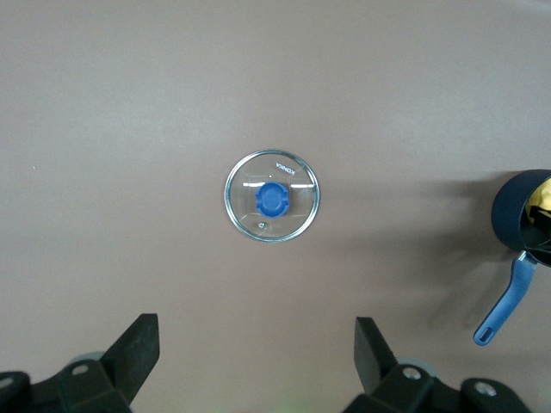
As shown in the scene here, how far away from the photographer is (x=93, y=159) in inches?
23.84

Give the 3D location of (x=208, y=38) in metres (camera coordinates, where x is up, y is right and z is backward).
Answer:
(0.299, -0.121, -0.576)

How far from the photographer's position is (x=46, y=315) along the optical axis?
0.652 m

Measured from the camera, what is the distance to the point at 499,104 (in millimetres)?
602

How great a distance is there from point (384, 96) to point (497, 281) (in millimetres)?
428

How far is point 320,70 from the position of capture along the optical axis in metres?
0.588

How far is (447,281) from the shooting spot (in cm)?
65.5

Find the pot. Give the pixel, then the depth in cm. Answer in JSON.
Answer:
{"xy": [509, 211], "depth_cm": 58.4}

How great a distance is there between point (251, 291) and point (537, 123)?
618mm

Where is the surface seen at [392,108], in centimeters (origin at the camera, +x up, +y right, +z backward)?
(18.3, 20.6, -60.0)

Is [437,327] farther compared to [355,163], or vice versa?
[437,327]

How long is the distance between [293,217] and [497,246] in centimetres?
40.3

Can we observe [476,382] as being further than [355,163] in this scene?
No

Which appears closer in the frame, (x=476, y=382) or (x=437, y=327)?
(x=476, y=382)

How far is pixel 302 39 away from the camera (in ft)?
1.898

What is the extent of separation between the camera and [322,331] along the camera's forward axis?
66.8 cm

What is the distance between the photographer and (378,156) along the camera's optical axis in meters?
0.614

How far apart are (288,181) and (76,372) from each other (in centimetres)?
53.2
